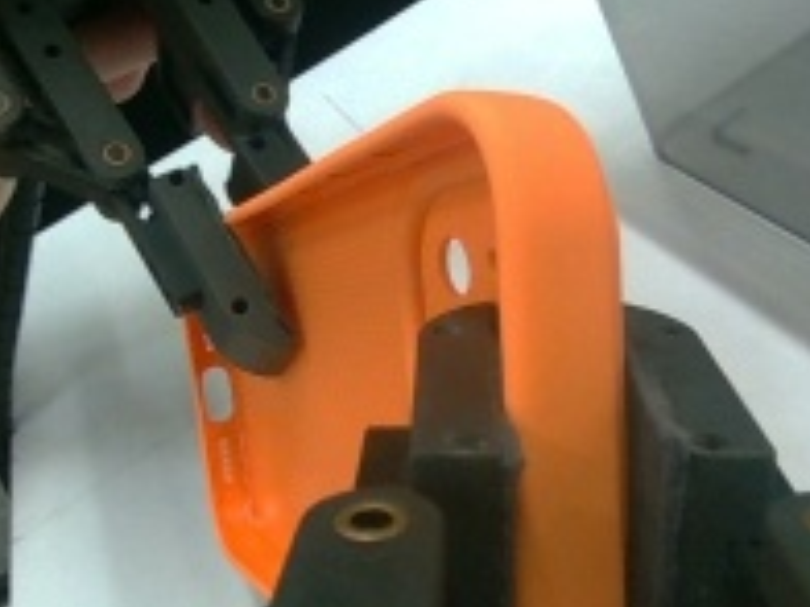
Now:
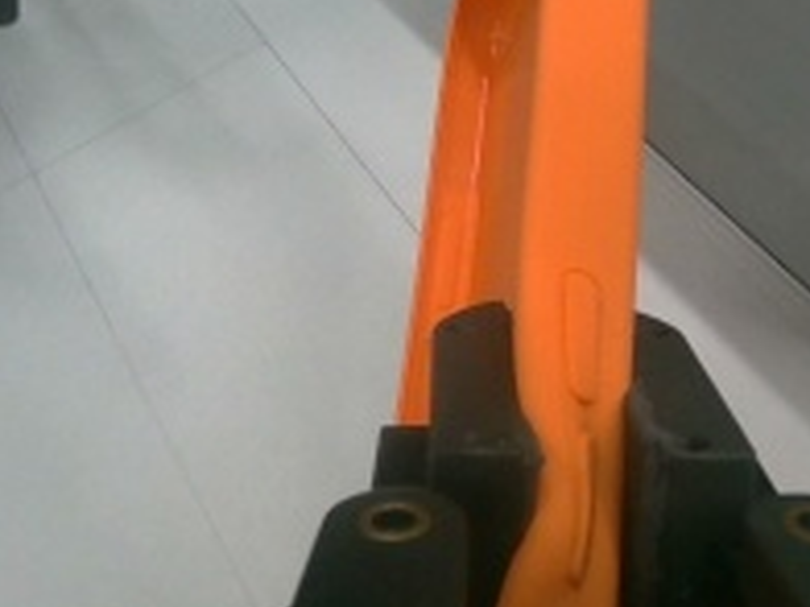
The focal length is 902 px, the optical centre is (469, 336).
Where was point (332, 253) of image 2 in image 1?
hidden
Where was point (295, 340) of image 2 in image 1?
hidden
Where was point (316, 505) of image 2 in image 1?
out of view
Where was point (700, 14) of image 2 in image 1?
out of view
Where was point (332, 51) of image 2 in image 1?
hidden
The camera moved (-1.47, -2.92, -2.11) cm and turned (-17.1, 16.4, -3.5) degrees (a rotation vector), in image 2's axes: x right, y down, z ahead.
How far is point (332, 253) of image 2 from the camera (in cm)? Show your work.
Same point in image 1: hidden, so can't triangulate
Depth by eye ≈ 27.2 cm
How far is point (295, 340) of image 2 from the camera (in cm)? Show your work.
Same point in image 1: hidden, so can't triangulate
Depth by eye ≈ 25.9 cm
